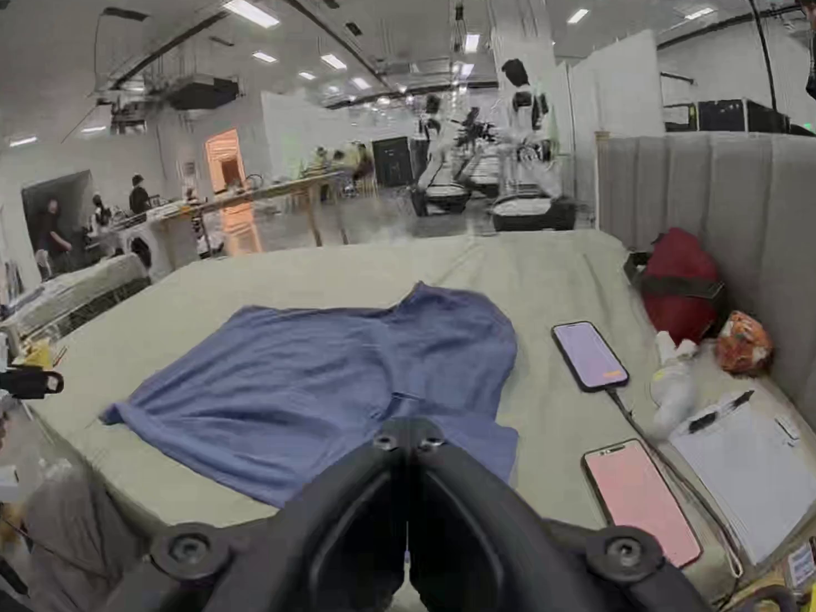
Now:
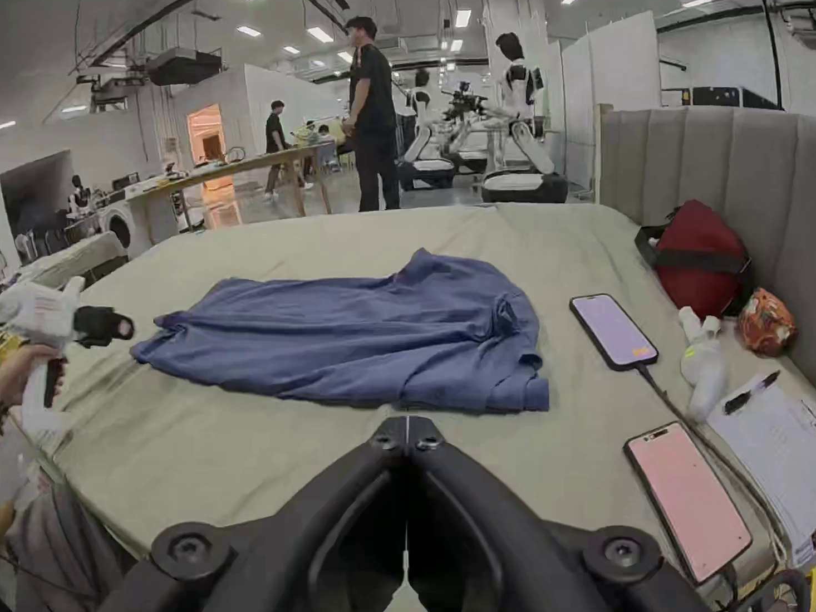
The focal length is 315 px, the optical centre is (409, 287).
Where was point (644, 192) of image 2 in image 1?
[636, 218]
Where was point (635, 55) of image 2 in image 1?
[637, 74]
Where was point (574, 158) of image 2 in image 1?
[585, 180]
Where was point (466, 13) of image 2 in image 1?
[475, 37]
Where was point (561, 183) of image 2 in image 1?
[571, 206]
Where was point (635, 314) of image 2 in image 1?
[613, 340]
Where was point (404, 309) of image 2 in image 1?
[403, 336]
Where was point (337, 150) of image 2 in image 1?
[353, 176]
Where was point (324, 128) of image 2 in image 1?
[340, 155]
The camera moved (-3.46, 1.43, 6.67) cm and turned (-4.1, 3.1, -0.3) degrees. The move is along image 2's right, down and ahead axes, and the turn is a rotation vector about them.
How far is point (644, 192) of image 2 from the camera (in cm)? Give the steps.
In image 1: (636, 218)
Lens distortion: too large to triangulate
Estimated depth: about 67.6 cm
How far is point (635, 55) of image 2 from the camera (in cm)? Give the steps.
In image 1: (637, 74)
Lens distortion: too large to triangulate
Estimated depth: about 163.5 cm
